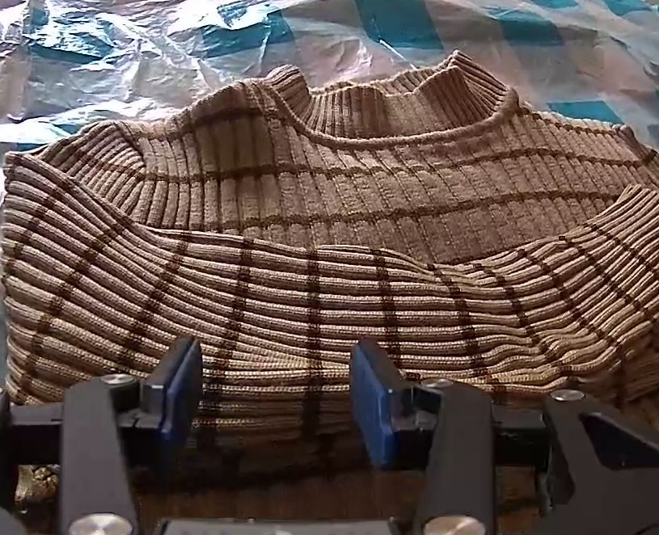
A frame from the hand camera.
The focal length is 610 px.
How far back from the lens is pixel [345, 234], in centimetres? Its depth is about 25 centimetres.
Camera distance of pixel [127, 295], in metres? The depth is 0.19 metres.
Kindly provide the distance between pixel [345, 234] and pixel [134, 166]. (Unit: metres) It's about 0.10 metres.
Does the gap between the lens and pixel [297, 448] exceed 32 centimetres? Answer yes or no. No.
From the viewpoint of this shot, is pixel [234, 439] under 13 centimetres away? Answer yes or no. No.
